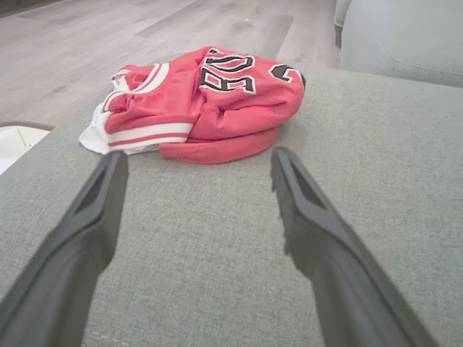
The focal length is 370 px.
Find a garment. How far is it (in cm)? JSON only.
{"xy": [201, 105], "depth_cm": 32.7}
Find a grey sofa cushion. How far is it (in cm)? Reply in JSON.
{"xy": [448, 37], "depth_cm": 77.4}
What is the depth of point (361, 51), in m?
0.960
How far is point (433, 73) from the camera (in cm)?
68.8
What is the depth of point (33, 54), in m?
1.599
